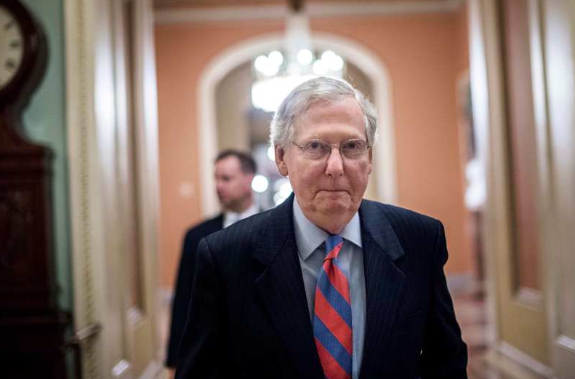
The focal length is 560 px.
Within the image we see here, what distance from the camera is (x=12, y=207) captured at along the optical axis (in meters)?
2.81

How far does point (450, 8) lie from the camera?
879cm

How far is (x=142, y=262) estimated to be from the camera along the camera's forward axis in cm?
398

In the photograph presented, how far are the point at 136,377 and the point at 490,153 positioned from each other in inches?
118

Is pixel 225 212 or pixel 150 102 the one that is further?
pixel 150 102

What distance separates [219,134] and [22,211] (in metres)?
8.17

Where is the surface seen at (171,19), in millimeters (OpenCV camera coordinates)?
(-1833, -2681, 8796)

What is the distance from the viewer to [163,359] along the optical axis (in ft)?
13.8

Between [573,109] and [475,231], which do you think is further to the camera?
[475,231]

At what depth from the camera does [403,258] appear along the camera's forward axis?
1.48 meters

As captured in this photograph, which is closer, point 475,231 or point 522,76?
point 522,76

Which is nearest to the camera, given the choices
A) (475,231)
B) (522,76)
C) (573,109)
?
(573,109)

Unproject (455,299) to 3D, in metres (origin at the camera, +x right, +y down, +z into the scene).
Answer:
(2.36, 1.54, 7.84)

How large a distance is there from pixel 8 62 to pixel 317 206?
2174 mm

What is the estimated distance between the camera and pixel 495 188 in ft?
13.8

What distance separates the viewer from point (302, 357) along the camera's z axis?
4.40ft

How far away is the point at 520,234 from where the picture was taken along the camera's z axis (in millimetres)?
4082

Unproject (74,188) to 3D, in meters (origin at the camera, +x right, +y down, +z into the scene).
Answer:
(-1.09, 0.00, 2.86)

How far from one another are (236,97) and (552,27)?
8.29m

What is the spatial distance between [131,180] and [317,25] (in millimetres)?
5809

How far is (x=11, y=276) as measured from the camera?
2797 mm

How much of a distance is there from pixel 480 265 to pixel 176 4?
633 cm

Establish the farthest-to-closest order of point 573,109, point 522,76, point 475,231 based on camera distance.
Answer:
point 475,231, point 522,76, point 573,109
